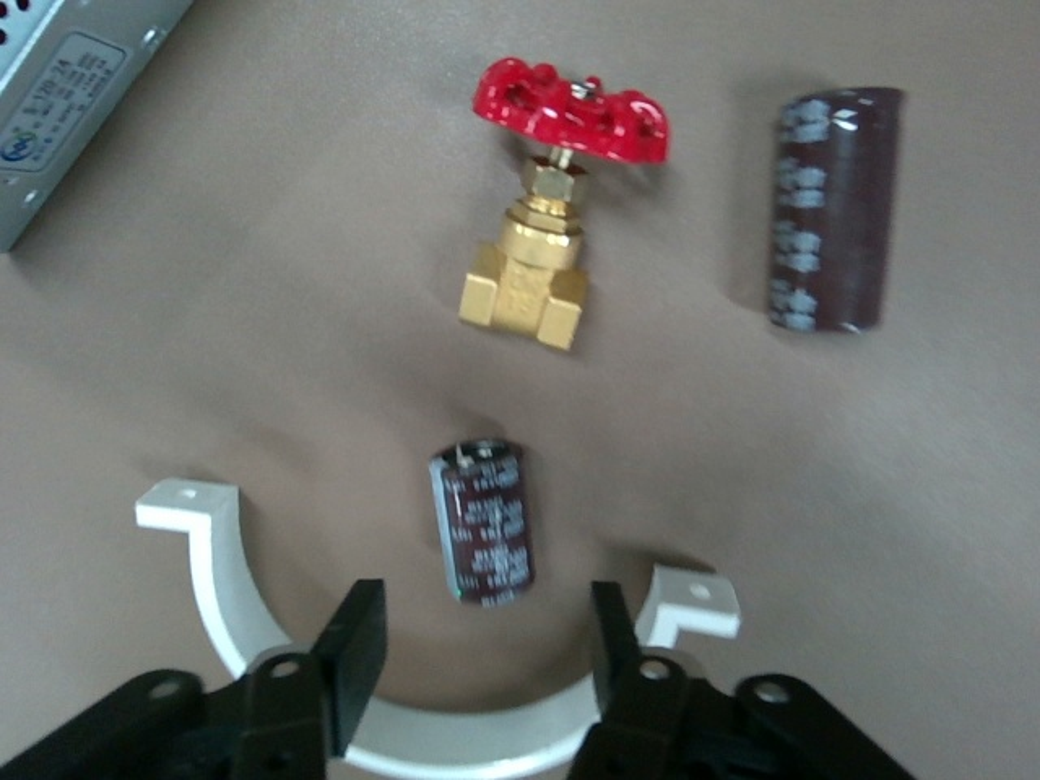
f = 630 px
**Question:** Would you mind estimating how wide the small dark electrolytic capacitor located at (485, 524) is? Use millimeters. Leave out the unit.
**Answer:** 29

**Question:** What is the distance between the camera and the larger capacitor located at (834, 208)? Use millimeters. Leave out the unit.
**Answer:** 165

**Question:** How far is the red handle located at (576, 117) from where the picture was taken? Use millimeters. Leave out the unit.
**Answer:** 147

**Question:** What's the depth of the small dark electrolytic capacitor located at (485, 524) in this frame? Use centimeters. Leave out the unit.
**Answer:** 19.5

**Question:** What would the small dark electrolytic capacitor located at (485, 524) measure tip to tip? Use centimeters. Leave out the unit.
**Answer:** 5.3

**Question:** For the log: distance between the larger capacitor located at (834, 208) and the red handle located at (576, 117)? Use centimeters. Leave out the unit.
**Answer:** 7.4

